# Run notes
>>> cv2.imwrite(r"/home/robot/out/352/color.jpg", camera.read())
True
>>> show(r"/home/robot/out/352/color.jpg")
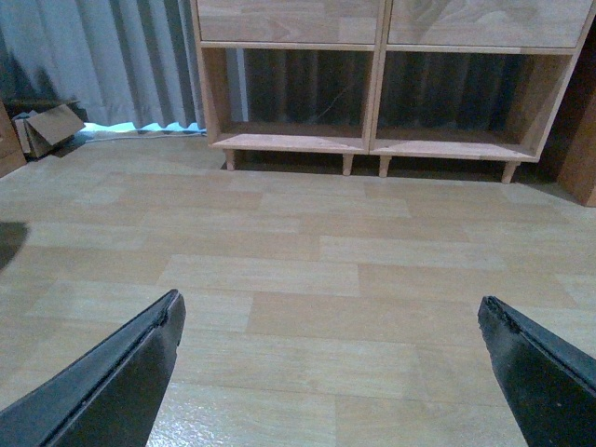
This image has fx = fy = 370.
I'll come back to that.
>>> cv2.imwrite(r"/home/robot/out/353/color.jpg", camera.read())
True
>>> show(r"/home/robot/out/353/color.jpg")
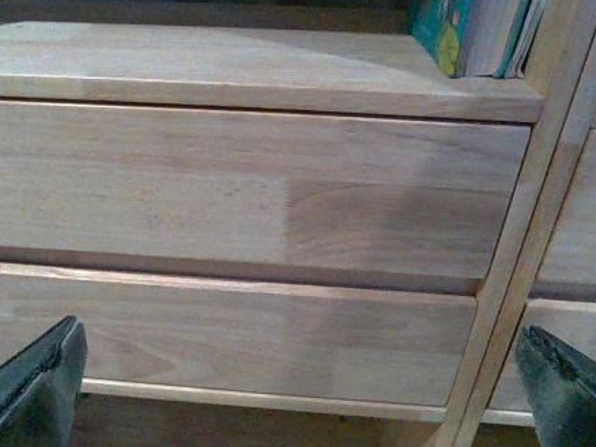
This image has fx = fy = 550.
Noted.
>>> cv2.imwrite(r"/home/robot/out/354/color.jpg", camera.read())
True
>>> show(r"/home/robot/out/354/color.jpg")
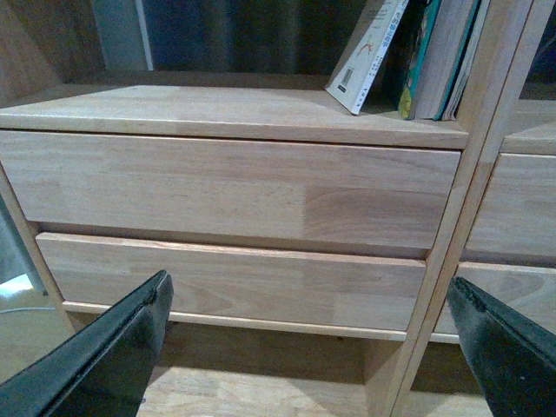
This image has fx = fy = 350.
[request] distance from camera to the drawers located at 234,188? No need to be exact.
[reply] Estimated at 0.42m.
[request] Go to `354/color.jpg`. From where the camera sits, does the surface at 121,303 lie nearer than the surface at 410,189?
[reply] Yep
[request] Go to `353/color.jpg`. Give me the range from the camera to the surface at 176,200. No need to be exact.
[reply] Depth: 0.42m.
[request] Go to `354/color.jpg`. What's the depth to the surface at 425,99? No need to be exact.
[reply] I'd estimate 0.38m.
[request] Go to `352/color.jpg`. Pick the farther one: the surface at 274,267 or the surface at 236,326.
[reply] The surface at 274,267, I'd say.
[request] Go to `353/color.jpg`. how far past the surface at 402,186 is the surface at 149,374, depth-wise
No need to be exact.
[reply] Estimated 0.12m.
